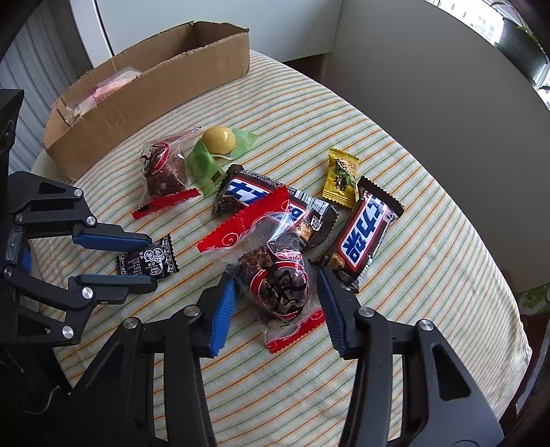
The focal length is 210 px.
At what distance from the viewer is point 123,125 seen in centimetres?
15.8

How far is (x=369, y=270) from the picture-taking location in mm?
134

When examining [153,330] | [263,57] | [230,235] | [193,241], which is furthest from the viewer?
[263,57]

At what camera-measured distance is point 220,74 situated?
195 millimetres

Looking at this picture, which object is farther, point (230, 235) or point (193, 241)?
point (193, 241)

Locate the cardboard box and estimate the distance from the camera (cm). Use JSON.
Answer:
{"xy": [144, 89], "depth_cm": 14.4}

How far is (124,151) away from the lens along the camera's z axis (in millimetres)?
169

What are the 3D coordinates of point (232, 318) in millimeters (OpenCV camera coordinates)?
(-27, 63, 119)

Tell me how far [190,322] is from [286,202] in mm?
76

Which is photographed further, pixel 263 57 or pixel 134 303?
pixel 263 57

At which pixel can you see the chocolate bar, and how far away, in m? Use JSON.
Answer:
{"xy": [241, 190], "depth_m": 0.132}

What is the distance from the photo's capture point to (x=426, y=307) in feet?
0.398

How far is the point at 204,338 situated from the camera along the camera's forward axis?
64mm

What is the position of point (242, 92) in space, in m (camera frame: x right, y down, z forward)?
(-0.038, -0.139, 0.206)

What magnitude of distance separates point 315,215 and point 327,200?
0.072 ft

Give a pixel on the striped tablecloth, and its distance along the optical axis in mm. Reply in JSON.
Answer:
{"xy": [429, 261], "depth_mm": 136}

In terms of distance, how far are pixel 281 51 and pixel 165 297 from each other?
605 millimetres

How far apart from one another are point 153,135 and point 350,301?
0.219 meters

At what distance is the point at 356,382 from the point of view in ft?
0.152

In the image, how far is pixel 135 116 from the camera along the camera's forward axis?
16.2 centimetres
